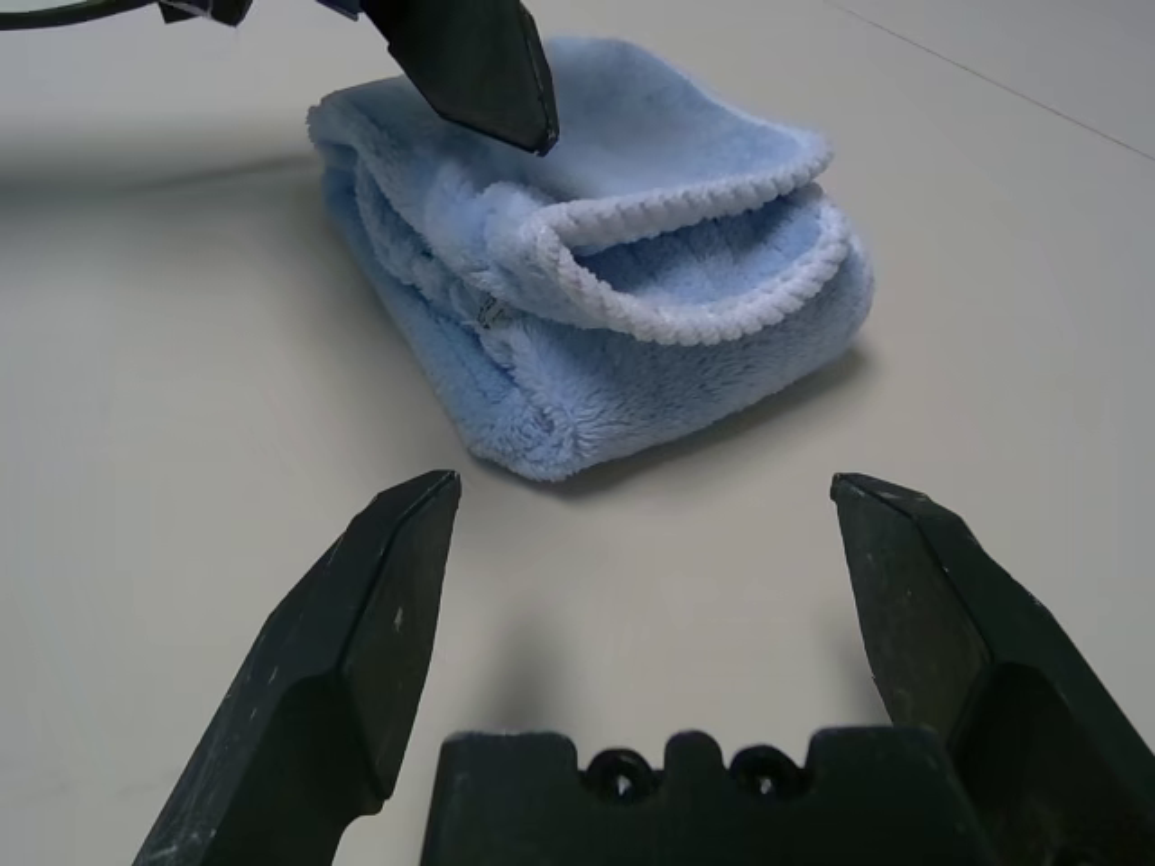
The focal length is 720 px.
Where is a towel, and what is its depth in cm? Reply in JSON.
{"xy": [596, 325], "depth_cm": 15.9}
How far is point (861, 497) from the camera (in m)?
0.113
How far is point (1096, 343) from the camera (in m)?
0.257
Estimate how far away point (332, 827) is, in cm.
8.3
